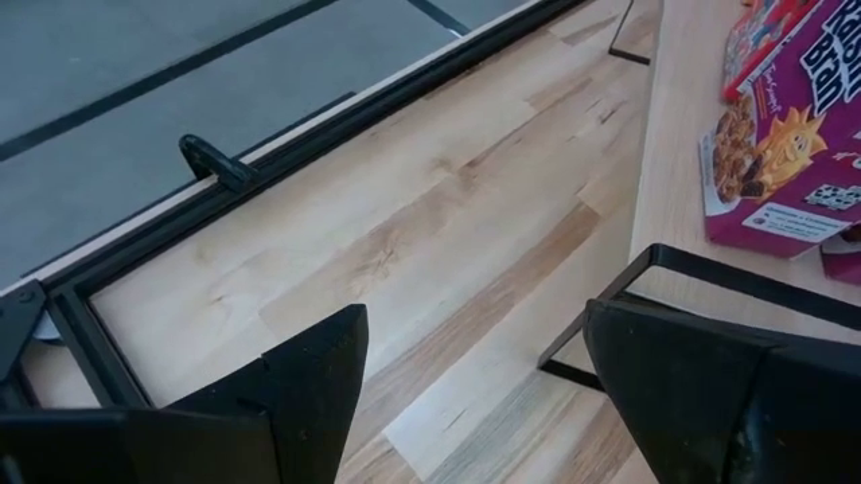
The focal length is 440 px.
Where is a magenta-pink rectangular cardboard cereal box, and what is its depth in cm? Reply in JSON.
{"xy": [782, 145], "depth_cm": 18.4}
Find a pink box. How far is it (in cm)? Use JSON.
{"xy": [838, 264], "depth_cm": 21.3}
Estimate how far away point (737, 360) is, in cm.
6.2
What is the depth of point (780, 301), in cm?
17.6
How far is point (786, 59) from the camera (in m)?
0.196
